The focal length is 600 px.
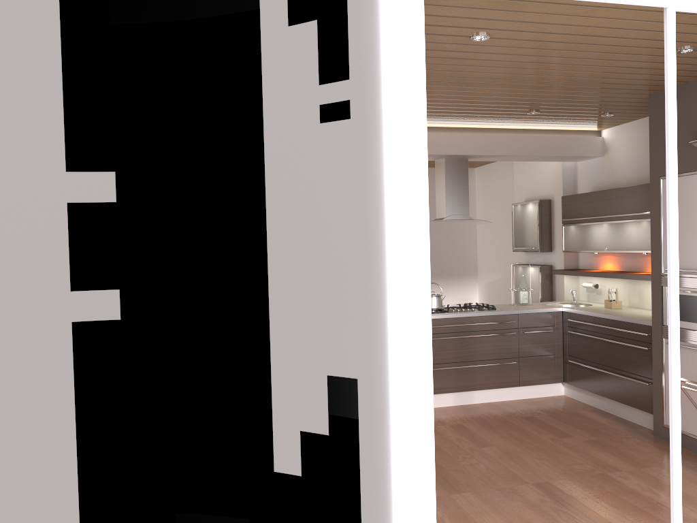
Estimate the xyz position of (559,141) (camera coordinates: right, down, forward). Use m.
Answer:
(2.12, -1.21, 6.09)

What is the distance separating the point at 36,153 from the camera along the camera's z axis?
179 cm

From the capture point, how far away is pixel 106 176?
1833 millimetres

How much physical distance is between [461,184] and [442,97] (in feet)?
4.72

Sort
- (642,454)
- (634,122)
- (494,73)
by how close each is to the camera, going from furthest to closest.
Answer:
(634,122), (642,454), (494,73)

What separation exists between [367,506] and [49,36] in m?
1.80

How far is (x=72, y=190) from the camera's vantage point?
181 centimetres

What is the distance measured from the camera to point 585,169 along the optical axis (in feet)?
21.3

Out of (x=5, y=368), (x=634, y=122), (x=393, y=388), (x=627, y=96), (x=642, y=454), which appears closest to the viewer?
(x=5, y=368)

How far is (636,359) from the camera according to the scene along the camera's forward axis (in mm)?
5045

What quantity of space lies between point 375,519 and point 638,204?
4.30 metres

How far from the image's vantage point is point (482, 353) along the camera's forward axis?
584 cm

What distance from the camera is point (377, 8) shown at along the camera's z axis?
203 centimetres

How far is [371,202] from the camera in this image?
6.69 feet

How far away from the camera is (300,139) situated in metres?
1.98

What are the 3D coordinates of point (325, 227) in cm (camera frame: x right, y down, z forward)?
(-8, -11, 200)

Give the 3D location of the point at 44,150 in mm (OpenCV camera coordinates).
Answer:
(-902, -330, 1792)

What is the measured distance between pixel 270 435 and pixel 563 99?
154 inches

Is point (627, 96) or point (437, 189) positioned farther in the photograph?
point (437, 189)

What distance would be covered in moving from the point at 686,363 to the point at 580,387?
55.7 inches

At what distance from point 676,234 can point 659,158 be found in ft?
8.66

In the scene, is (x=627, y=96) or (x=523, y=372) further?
(x=523, y=372)
